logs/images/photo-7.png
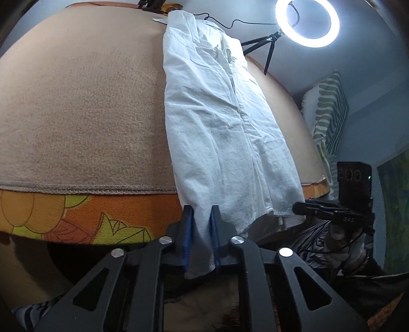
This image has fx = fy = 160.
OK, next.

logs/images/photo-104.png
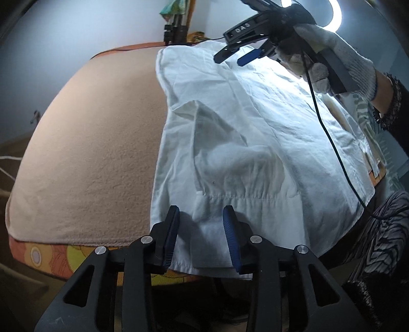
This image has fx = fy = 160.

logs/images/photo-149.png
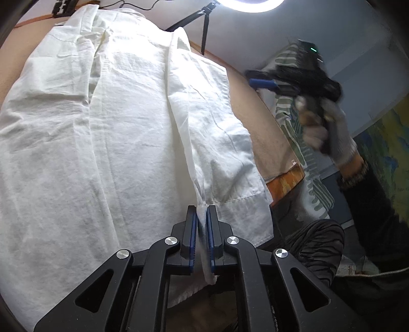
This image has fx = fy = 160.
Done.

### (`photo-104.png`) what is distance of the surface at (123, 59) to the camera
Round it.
0.31 meters

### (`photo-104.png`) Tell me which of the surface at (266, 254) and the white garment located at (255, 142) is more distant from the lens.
the white garment located at (255, 142)

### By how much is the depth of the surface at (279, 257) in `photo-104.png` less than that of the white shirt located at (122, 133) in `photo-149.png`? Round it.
0.06 meters

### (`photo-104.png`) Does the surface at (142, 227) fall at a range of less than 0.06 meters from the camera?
nope

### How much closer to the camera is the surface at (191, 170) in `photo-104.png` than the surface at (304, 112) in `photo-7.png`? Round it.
0.62 meters

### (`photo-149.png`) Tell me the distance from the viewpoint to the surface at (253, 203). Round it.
0.18 meters

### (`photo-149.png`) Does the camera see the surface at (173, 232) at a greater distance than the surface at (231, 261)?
yep

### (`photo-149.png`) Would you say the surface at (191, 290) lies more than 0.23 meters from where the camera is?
nope

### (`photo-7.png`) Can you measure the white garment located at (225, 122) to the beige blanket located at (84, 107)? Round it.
0.15 meters

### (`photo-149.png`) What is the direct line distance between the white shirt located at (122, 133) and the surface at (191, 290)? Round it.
0.15 meters

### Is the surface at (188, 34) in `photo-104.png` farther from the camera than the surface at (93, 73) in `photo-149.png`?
yep

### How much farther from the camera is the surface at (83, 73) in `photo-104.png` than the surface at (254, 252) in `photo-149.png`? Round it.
0.20 meters

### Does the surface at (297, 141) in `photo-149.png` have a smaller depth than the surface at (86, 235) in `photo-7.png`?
nope

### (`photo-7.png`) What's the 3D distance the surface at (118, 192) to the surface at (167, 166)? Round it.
0.05 meters

